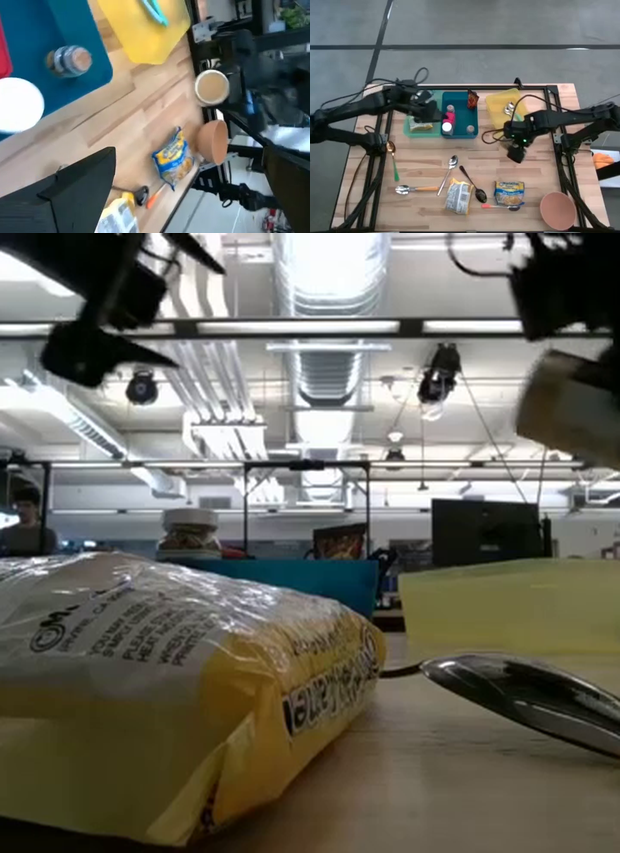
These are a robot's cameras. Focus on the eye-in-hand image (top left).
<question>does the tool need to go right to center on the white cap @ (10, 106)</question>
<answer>no</answer>
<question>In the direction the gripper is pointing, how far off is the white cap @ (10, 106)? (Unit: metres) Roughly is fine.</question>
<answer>0.06 m more.</answer>
